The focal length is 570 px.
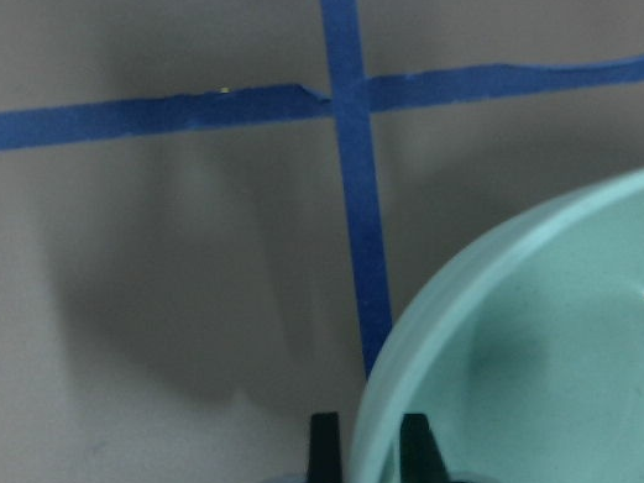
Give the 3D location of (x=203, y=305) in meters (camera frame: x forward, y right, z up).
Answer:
(0.164, -0.034, -0.018)

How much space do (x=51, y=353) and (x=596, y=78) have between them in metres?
0.18

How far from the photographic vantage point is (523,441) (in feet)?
0.55

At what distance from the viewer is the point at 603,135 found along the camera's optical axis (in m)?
0.17

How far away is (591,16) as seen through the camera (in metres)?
0.17

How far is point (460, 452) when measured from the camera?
6.52 inches

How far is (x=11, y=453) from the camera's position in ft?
0.53

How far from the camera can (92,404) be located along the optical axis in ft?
0.53

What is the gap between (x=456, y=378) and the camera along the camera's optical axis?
162 millimetres

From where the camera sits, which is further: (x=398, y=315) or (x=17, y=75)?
(x=398, y=315)

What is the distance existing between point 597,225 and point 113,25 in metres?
0.14

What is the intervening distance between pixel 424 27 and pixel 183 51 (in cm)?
6.7

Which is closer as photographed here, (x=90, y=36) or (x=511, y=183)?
(x=90, y=36)

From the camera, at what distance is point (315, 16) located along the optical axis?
15.9cm

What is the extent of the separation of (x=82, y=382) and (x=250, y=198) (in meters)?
0.07

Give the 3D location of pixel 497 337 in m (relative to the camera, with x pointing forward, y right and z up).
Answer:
(0.162, 0.050, -0.027)

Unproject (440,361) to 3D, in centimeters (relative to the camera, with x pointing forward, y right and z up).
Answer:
(15.9, 3.3, -3.3)

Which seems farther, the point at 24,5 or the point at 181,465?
the point at 181,465

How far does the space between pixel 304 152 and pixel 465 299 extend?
0.199 ft

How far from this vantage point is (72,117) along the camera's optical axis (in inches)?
6.03

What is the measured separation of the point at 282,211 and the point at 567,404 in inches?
4.00
